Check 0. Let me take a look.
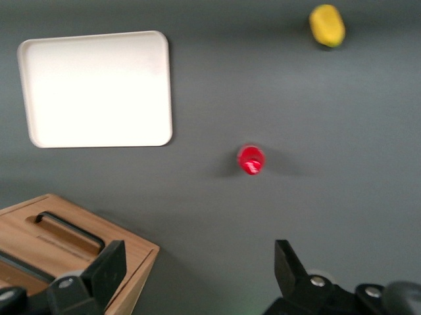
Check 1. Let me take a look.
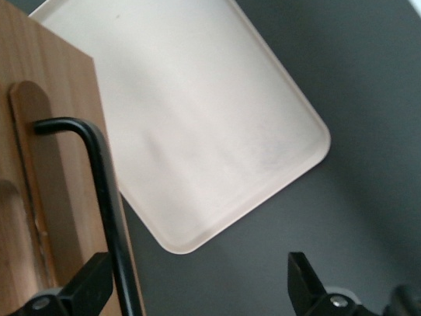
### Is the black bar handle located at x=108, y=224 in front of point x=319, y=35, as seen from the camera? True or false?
true

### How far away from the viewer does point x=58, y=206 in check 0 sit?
It's roughly 658 millimeters from the lens.

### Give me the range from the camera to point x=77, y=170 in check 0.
Roughly 675 millimeters.

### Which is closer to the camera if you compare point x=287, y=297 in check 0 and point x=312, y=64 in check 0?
Should be point x=287, y=297 in check 0.

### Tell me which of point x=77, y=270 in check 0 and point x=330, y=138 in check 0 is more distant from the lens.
point x=330, y=138 in check 0

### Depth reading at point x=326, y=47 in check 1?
I'd say 382 millimeters.

